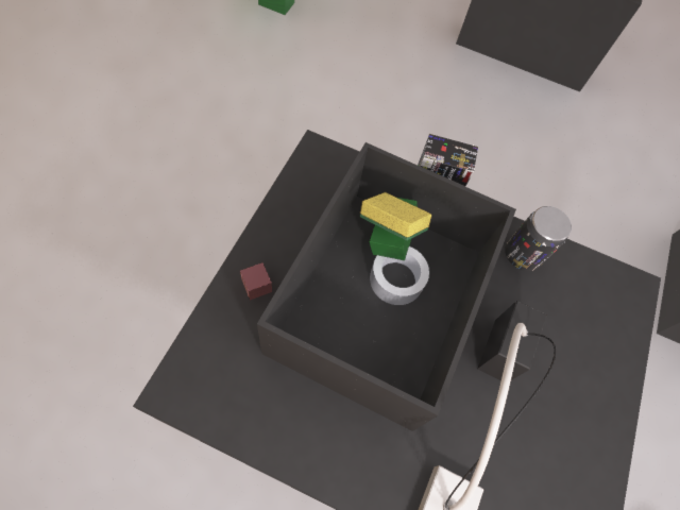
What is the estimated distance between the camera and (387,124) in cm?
218.6

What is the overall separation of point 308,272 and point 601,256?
632mm

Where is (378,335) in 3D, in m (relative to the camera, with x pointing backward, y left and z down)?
(-0.962, -0.073, 0.151)

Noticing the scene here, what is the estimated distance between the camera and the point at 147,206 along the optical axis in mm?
1904

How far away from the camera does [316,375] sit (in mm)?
877

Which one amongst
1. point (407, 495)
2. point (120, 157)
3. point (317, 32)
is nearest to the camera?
point (407, 495)

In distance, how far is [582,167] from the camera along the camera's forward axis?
2181 mm

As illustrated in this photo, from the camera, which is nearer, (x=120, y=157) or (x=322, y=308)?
(x=322, y=308)

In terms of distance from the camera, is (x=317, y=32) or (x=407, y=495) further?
(x=317, y=32)

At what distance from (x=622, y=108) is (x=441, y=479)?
2.17 meters

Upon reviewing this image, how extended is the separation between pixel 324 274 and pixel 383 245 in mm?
141

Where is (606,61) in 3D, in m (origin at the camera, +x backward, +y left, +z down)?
(-2.491, -1.298, -0.945)

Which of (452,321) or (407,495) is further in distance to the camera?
(452,321)

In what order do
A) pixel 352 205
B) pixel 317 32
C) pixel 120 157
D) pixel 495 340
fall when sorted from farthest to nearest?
pixel 317 32 > pixel 120 157 > pixel 352 205 > pixel 495 340

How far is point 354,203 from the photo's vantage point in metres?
1.09

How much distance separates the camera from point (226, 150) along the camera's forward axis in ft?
6.73

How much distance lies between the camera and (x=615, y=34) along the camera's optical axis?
6.870ft

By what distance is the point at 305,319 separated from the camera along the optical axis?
0.96 meters

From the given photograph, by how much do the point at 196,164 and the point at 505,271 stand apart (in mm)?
1374

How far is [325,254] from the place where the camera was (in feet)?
3.37

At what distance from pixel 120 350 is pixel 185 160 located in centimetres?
77.0

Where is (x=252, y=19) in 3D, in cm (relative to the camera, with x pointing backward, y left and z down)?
(-239.3, 41.0, -110.2)

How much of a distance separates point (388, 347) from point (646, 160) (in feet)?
6.16
